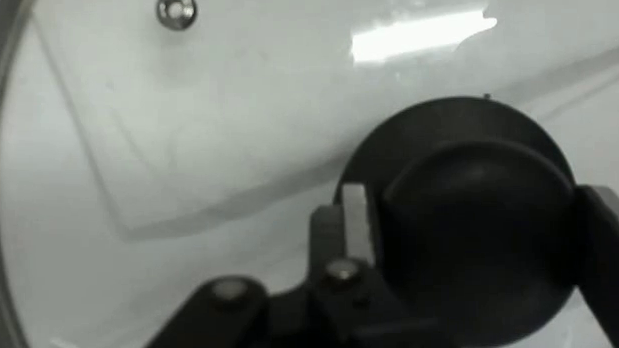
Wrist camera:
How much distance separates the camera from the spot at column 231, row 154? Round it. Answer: It's about 8 in away.
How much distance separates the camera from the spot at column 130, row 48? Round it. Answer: It's about 8 in away.
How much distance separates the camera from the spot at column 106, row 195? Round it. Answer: It's about 8 in away.
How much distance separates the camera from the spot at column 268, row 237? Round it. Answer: It's about 8 in away.
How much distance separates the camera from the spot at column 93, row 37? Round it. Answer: It's about 8 in away.
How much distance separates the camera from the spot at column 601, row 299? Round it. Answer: It's about 6 in away.
